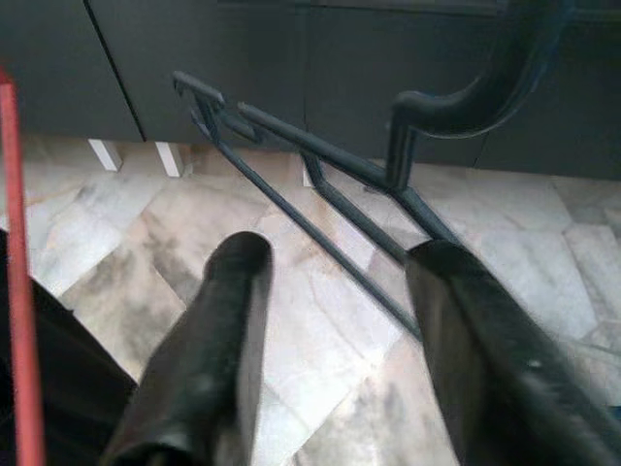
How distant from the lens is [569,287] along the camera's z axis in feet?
3.044

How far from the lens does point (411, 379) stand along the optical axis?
2.635ft

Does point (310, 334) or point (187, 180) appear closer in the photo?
point (310, 334)

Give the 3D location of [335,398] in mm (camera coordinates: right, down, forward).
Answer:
(40, 325, 780)

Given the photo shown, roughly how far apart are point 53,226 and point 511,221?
119.0cm

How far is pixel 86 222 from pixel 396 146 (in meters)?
1.095

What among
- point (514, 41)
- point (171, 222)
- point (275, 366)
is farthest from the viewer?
point (171, 222)

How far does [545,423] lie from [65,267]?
1.088 m

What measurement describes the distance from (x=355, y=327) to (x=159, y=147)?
0.673 meters

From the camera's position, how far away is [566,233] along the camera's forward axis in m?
1.019

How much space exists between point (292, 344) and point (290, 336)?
0.058ft

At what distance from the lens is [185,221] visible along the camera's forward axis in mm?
1024

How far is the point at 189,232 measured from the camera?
3.291 feet

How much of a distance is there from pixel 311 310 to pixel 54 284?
60.2 cm

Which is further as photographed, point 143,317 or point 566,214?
point 566,214

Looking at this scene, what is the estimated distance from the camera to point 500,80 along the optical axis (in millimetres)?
73

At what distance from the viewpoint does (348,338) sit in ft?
2.789

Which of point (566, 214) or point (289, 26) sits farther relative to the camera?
point (566, 214)

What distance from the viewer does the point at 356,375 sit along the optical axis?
0.806m

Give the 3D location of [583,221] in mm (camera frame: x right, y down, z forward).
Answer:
(709, -31, 1042)

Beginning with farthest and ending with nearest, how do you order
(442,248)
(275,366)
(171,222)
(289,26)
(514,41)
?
(171,222) → (275,366) → (289,26) → (442,248) → (514,41)

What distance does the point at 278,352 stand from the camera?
83.0 centimetres

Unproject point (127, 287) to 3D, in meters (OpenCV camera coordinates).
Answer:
(-0.433, 0.126, 0.913)
